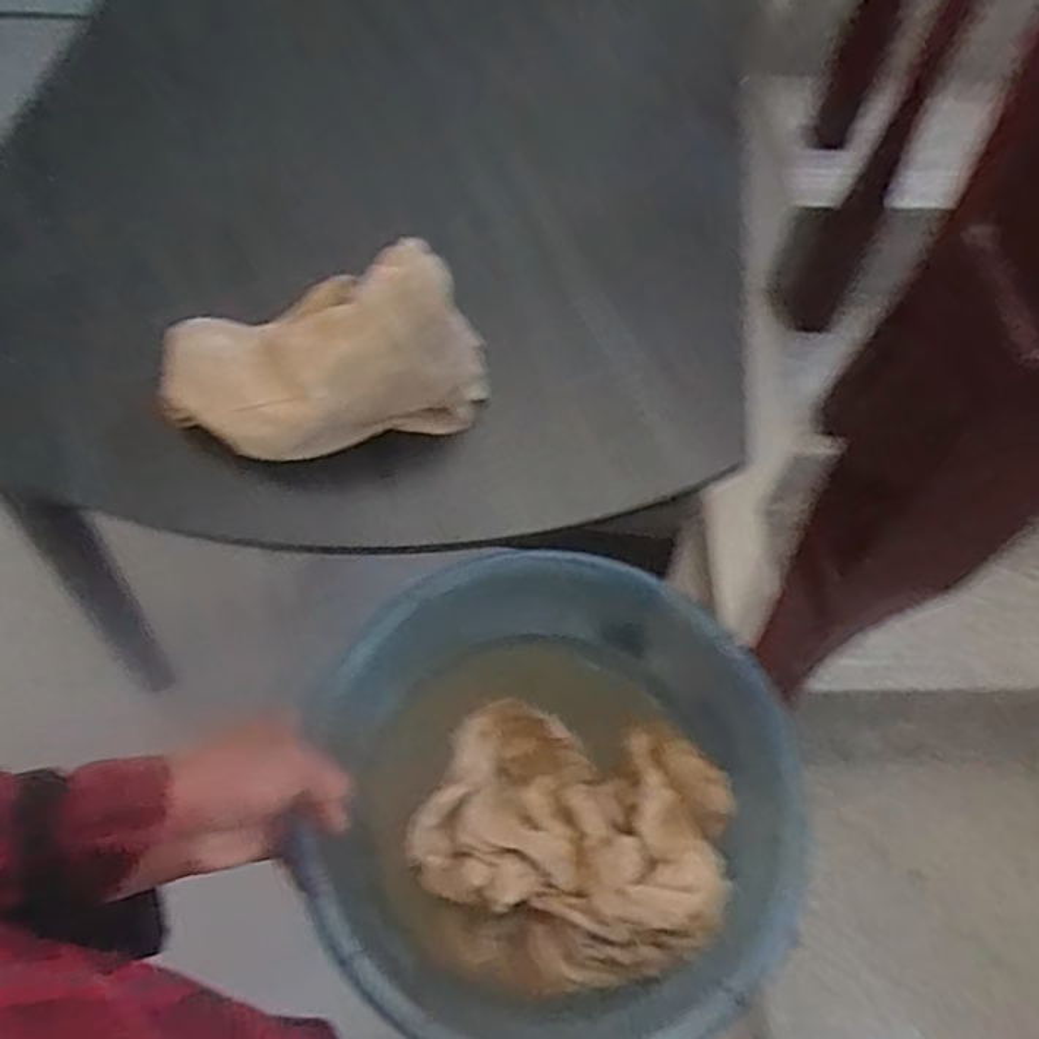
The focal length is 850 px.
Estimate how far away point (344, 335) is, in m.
0.615
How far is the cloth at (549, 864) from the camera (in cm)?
51.2
